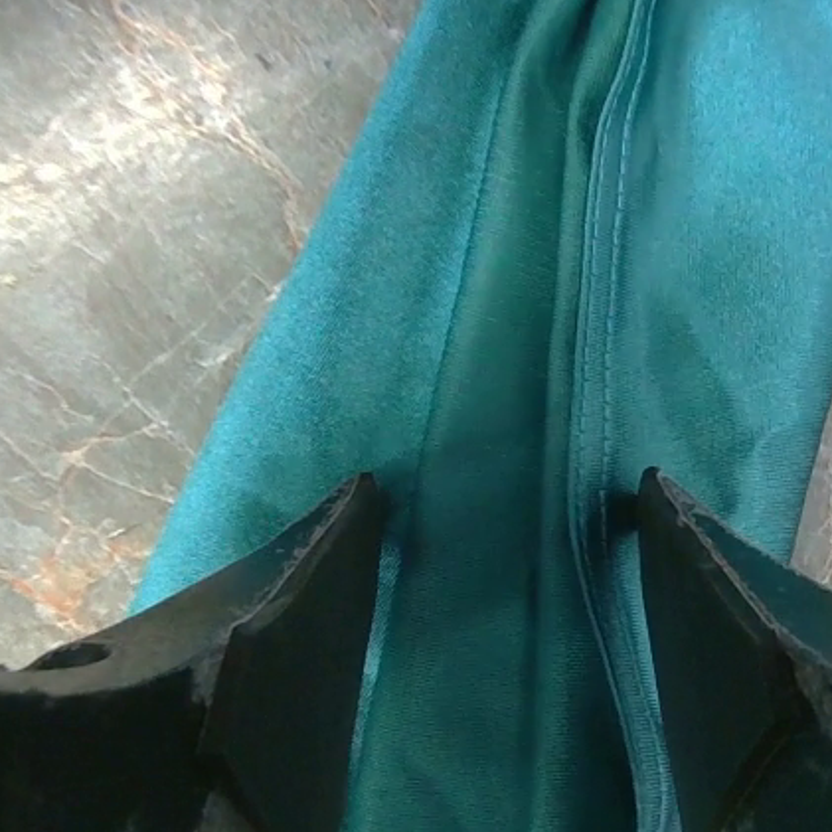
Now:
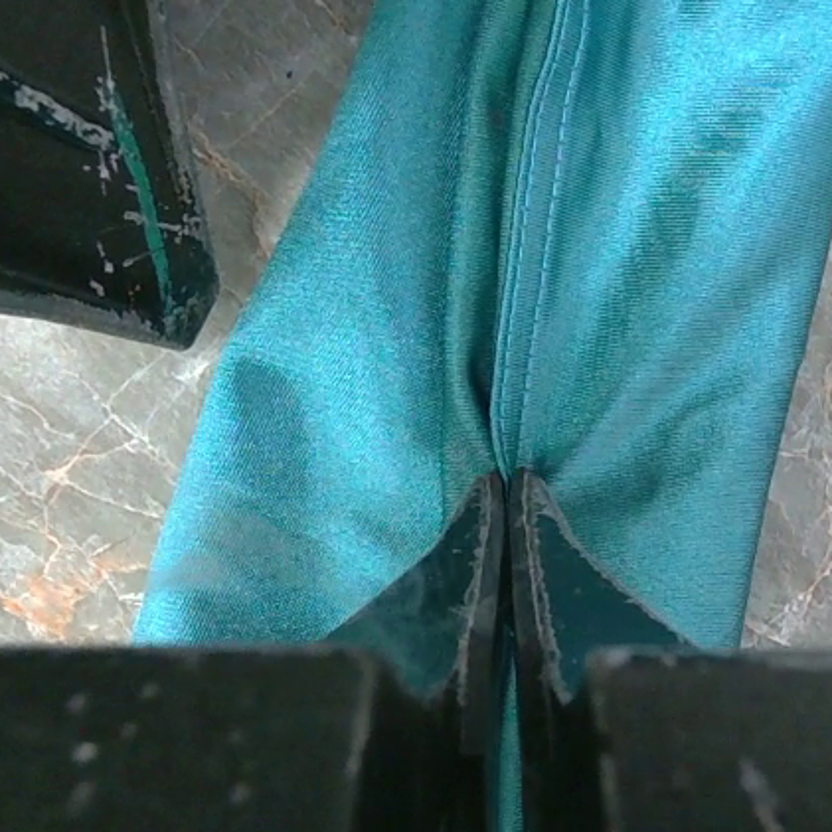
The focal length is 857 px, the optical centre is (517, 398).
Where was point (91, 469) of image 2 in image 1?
[110, 452]
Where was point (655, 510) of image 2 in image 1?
hidden
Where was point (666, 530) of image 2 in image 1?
hidden
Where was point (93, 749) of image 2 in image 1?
on the gripper
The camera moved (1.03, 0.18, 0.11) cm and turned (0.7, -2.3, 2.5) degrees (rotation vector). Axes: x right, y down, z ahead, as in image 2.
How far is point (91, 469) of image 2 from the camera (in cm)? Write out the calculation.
In image 1: (110, 452)
Lens distortion: small
With the camera's turn undone = (110, 452) rotated by (-0.7, 2.3, -2.5) degrees = (154, 478)
Disparity in x = 154 - 91 = 63 px
Pixels from centre = 154 - 517 = -363 px
Depth = (focal length × move right - pixels from centre × move ahead) / disparity = (857 × 1.03 - (-363) × 0.11) / 63 = (882.71 - (-39.93)) / 63 = 922.64 / 63 = 14.6 cm
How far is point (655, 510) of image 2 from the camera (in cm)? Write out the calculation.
In image 1: hidden, so can't triangulate
Depth by eye ≈ 15.4 cm
